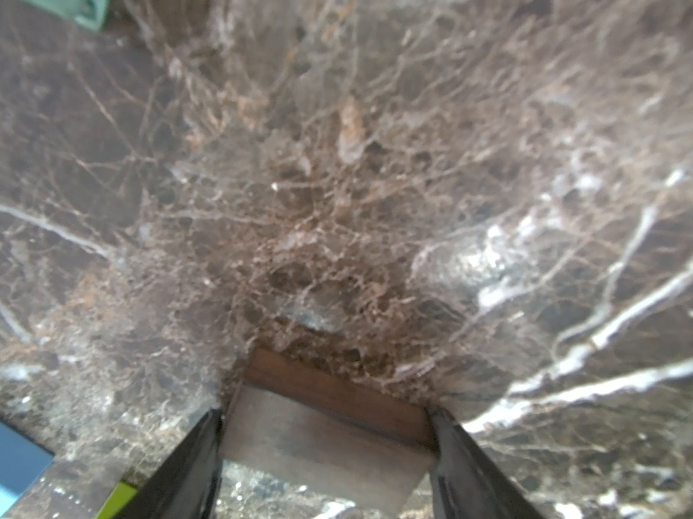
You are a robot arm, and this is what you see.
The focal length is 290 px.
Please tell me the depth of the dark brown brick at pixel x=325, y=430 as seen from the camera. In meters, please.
0.082 m.
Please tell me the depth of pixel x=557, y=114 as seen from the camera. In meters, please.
0.068 m.
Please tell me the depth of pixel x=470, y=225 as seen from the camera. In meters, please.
0.076 m.
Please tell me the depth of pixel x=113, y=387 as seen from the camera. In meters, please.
0.091 m.
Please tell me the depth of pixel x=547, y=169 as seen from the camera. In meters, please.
0.072 m.
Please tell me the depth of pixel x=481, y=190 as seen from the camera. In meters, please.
0.073 m.
